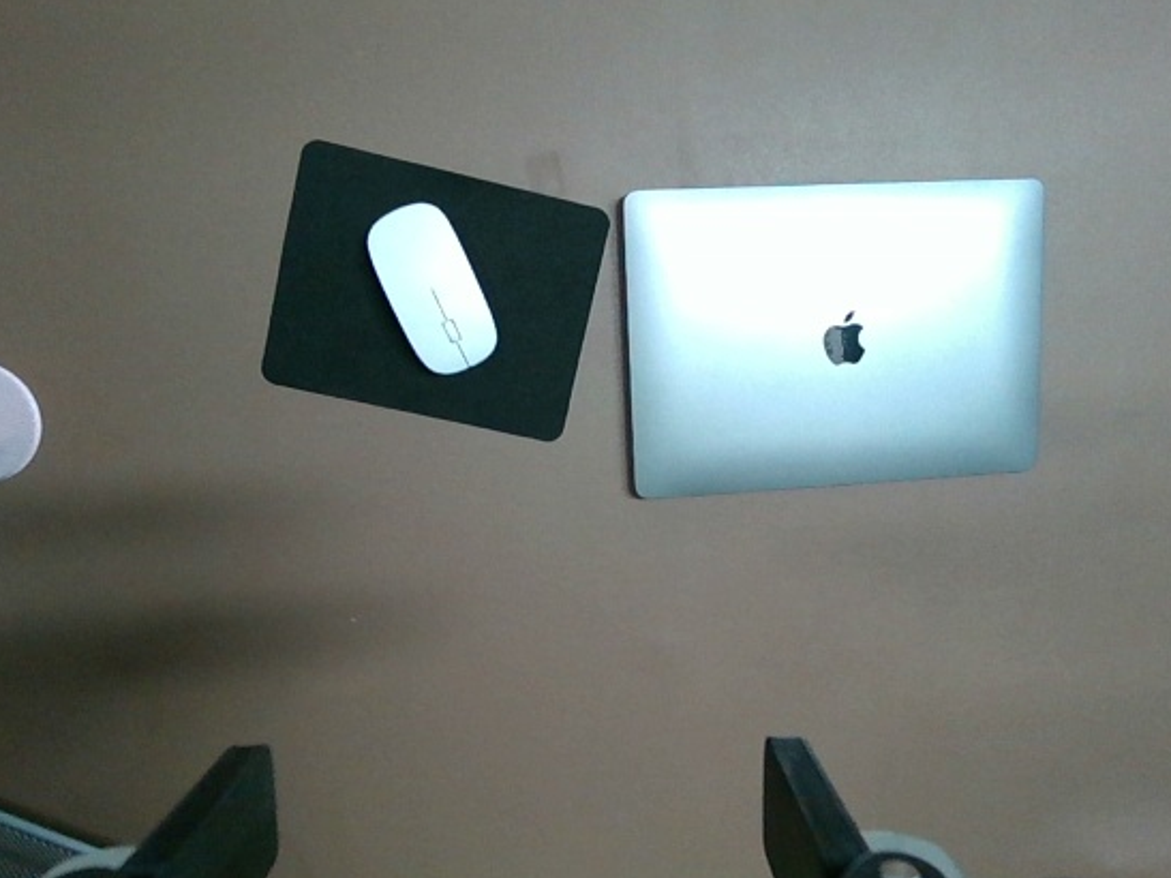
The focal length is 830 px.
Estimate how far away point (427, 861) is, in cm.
61.7
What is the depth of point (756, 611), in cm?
61.4
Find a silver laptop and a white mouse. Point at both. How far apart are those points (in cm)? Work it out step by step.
Silver laptop: at (829, 335), depth ≈ 57.9 cm
White mouse: at (429, 281), depth ≈ 53.6 cm
Difference across the image ≈ 27.3 cm
Depth difference = 57.9 - 53.6 = 4.3 cm
Distance = √(difference across the image² + depth difference²) = √(27.3² + 4.3²) = 27.6 cm
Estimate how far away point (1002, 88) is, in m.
0.576
